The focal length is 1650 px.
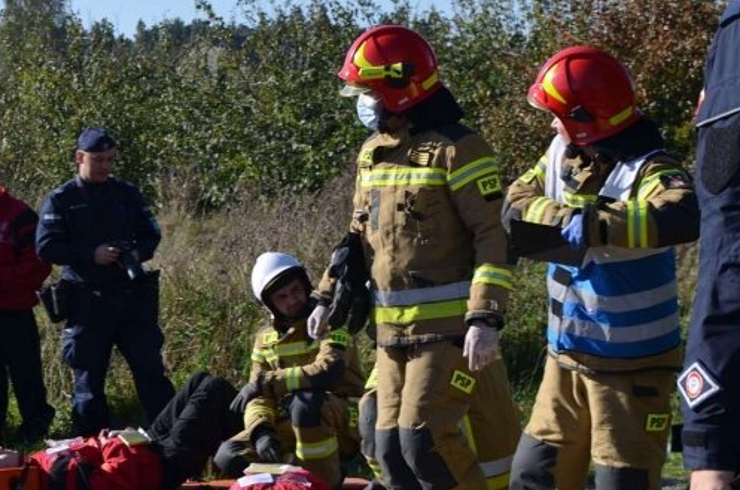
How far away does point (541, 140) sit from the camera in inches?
598

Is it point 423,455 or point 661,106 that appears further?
point 661,106

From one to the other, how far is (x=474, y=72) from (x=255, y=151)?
2409 millimetres

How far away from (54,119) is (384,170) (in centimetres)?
1209

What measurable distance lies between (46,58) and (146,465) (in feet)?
37.8

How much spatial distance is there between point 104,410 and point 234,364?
1.42m

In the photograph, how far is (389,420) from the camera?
21.6ft

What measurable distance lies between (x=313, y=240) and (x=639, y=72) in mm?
4447

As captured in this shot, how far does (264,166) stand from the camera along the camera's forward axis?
17027 millimetres

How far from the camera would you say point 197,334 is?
11.7m

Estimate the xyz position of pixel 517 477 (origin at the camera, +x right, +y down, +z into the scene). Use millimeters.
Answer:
(545, 860, 6119)

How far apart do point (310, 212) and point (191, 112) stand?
4934 millimetres

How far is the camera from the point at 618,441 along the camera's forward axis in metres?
5.84

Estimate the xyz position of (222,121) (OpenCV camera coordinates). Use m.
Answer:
(-1.58, -1.33, 17.70)

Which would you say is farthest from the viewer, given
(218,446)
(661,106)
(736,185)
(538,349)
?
(661,106)

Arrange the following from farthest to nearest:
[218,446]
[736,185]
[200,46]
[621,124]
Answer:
[200,46] → [218,446] → [621,124] → [736,185]

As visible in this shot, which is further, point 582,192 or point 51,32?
point 51,32

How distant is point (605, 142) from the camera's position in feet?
19.6

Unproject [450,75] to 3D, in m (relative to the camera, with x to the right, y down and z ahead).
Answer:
(0.82, -1.73, 16.82)

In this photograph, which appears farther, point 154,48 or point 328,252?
point 154,48

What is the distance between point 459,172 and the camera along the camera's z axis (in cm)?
647

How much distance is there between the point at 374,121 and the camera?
6.67 meters

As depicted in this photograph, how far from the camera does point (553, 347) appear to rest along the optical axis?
239 inches
